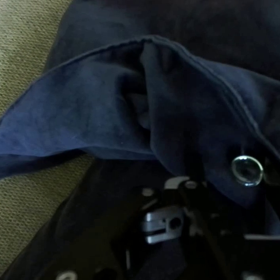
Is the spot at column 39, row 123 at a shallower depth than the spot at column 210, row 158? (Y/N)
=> N
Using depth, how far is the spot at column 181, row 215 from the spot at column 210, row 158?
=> Estimated: 2.1 inches.
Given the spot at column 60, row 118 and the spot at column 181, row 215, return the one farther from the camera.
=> The spot at column 60, row 118 is the farther one.
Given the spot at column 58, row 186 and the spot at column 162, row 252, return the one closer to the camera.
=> The spot at column 162, row 252, I think.
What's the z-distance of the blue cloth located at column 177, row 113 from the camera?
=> I'd estimate 6.5 inches.
